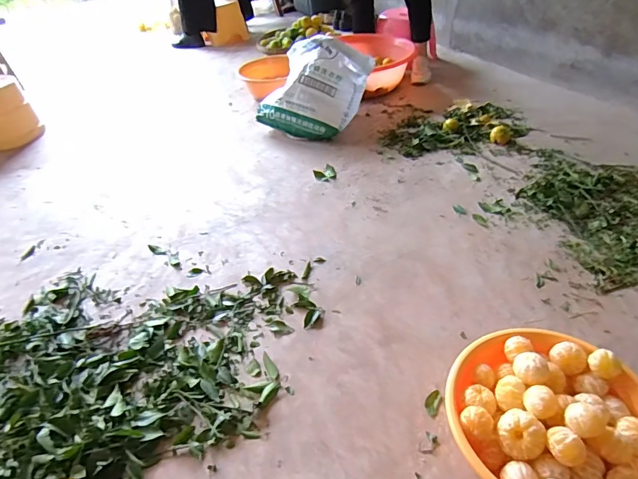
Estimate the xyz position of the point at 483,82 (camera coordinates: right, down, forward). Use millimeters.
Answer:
(724, -691, 1893)

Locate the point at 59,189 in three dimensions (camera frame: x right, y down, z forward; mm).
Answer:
(-942, -182, 1563)

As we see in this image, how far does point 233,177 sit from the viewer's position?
1498 millimetres

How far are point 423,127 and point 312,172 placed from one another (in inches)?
19.00

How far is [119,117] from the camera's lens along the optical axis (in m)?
1.985

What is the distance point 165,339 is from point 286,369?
0.968 ft

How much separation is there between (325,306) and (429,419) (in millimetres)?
348

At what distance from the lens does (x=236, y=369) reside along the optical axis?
909mm

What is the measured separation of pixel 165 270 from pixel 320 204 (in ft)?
1.629

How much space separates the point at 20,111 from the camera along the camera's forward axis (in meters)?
1.870

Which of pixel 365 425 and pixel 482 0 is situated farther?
pixel 482 0

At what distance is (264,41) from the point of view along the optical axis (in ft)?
8.016

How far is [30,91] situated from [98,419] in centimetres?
217.4

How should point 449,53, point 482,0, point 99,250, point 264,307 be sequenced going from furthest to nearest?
point 449,53 > point 482,0 > point 99,250 > point 264,307

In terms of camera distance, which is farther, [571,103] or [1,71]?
[1,71]

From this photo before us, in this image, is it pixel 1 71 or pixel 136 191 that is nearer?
pixel 136 191

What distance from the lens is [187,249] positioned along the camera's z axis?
1.224 metres

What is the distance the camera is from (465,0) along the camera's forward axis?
211.7cm

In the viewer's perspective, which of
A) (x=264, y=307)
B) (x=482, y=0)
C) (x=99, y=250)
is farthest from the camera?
(x=482, y=0)

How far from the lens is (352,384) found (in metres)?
0.870

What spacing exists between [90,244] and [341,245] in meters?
0.752

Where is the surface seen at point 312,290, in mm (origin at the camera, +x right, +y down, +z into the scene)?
(-16, 128, 1073)

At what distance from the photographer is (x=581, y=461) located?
60.6 centimetres
